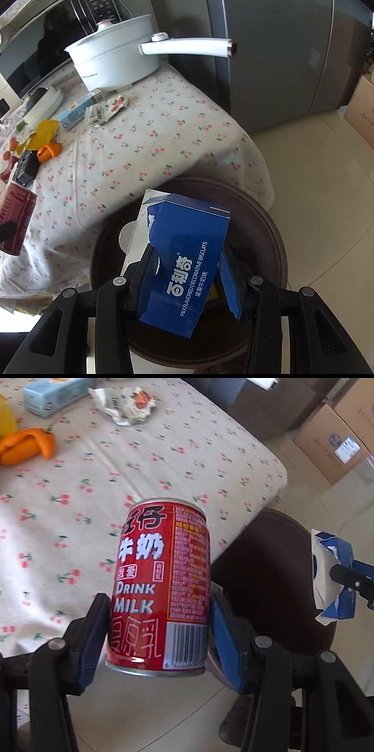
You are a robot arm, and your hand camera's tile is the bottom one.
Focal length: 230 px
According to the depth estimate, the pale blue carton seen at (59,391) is 22.6 cm from the camera.
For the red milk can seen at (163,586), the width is 4.5 cm.
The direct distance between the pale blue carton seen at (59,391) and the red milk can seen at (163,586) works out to 27.2 cm.
